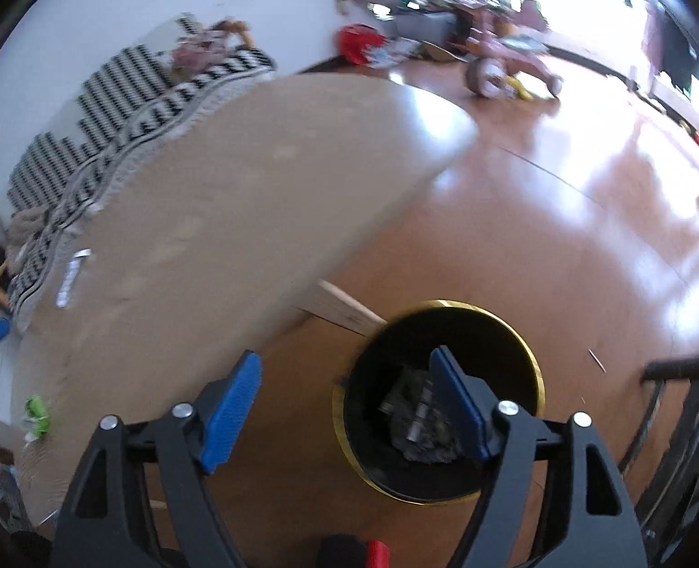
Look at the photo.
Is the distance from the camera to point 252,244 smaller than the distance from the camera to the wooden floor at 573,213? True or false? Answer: True
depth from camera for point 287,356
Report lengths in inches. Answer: About 24.9 inches.
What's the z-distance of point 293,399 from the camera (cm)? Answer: Somewhere near 57.4 centimetres.
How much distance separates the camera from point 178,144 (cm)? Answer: About 40.5 centimetres from the camera.
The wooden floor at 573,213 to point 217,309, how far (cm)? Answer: approx 91.6 centimetres
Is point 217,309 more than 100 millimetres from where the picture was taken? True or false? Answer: True
